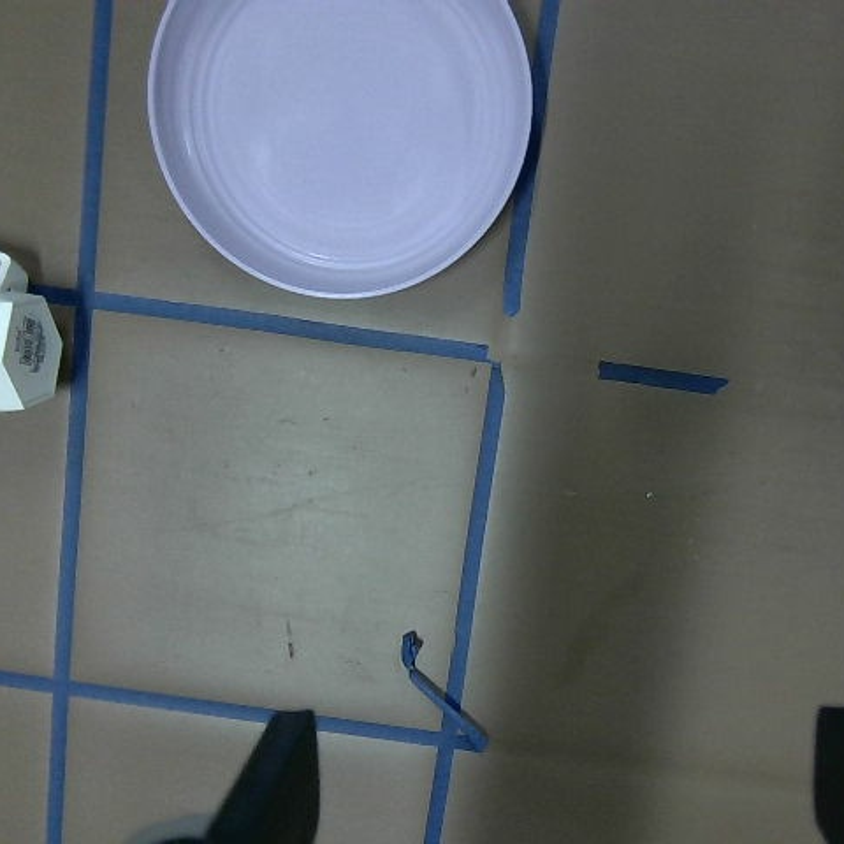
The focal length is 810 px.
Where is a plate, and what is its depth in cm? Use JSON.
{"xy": [340, 139], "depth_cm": 44.4}
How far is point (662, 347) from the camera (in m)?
0.464
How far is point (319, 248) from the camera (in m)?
0.451
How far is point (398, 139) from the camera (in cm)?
44.3
